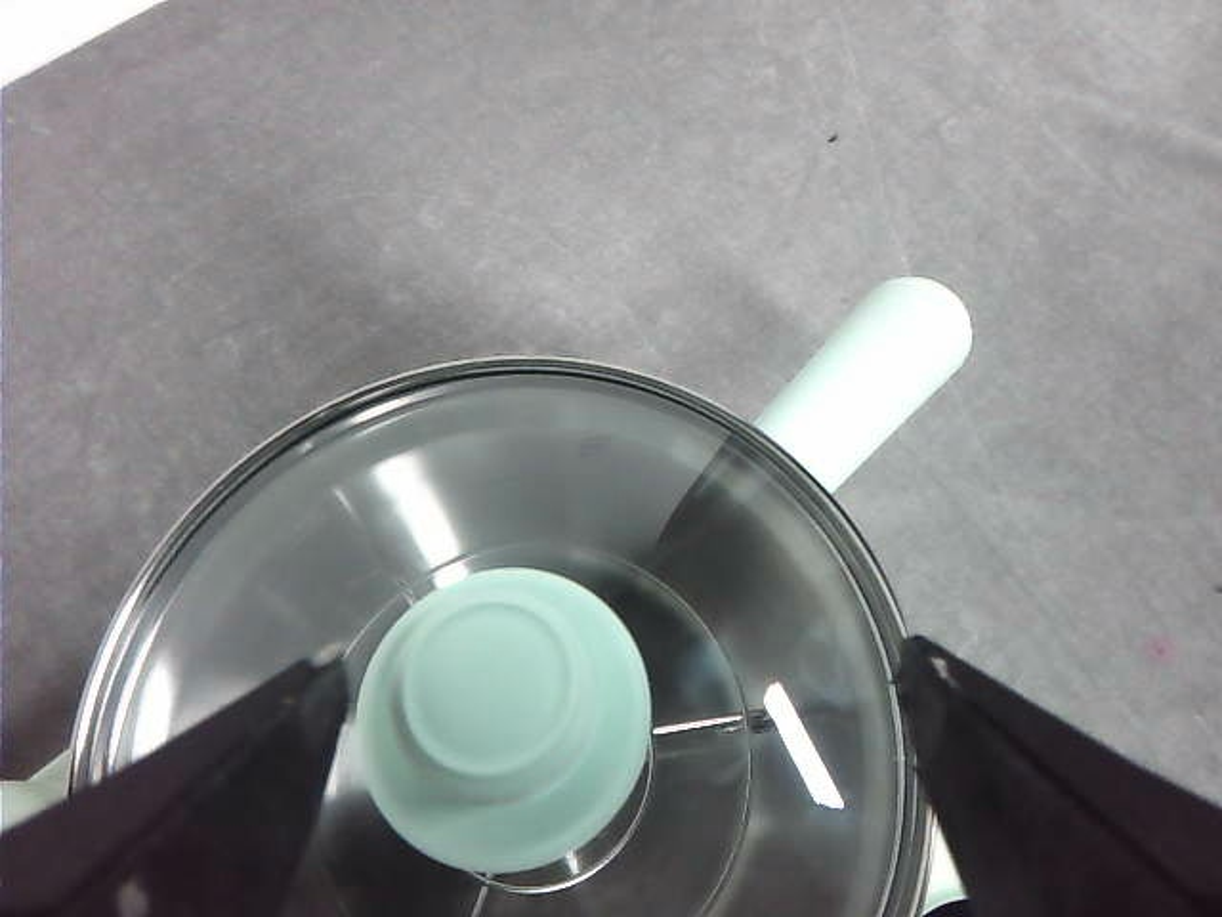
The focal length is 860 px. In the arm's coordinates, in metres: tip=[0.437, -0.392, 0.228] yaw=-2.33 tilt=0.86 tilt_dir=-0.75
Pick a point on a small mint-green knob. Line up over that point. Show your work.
Small mint-green knob: at (503, 707)
Going straight down, the gripper lands at: (633, 701)
Offset right in the picture: about -0.018 m
Offset up in the picture: about -0.004 m
Picture right, in the arm's axes = (cos(yaw), sin(yaw)) = (cos(-2.33), sin(-2.33)) = (-0.688, -0.725)
Picture up, in the arm's axes = (-sin(yaw), cos(yaw)) = (0.725, -0.688)
Move = offset right * picture right + offset up * picture up = -0.018 * (-0.688, -0.725) + (-0.004) * (0.725, -0.688) = (0.009, 0.016) m
Goal = tip + move = (0.437, -0.392) + (0.009, 0.016) = (0.446, -0.376) m
Distance to move = sqrt(0.009^2 + 0.016^2) = 0.018 m
Already lined up (within 0.02 m)? 0.018 < 0.02, so yes
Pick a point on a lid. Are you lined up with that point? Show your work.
Lid: at (592, 476)
Going straight down, the gripper lands at: (633, 701)
Offset right in the picture: about -0.009 m
Offset up in the picture: about 0.056 m
Picture right, in the arm's axes = (cos(yaw), sin(yaw)) = (cos(-2.33), sin(-2.33)) = (-0.688, -0.725)
Picture up, in the arm's axes = (-sin(yaw), cos(yaw)) = (0.725, -0.688)
Move = offset right * picture right + offset up * picture up = -0.009 * (-0.688, -0.725) + 0.056 * (0.725, -0.688) = (0.047, -0.032) m
Goal = tip + move = (0.437, -0.392) + (0.047, -0.032) = (0.484, -0.424) m
Distance to move = sqrt(0.047^2 + (-0.032)^2) = 0.057 m
Lined up (within 0.02 m)? 0.057 >= 0.02, so no
